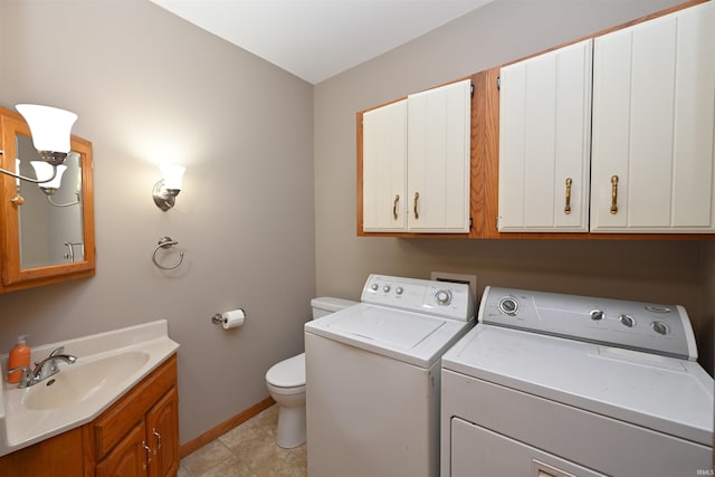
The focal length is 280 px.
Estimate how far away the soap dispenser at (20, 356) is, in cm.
116.8
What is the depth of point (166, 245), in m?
1.665
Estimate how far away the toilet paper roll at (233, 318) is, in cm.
192.9
